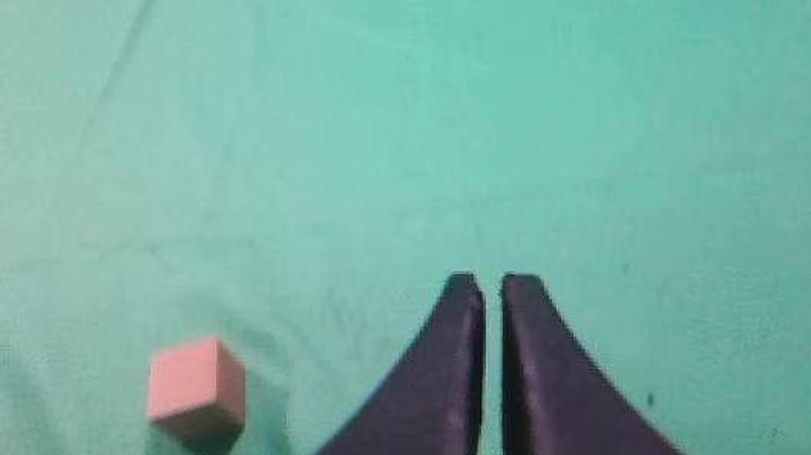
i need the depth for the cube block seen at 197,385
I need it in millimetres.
approx. 318mm
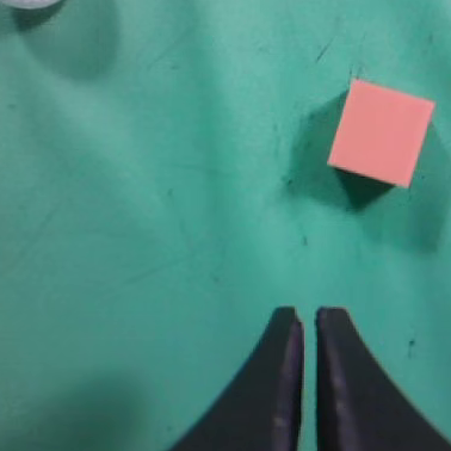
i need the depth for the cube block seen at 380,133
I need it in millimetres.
approx. 210mm
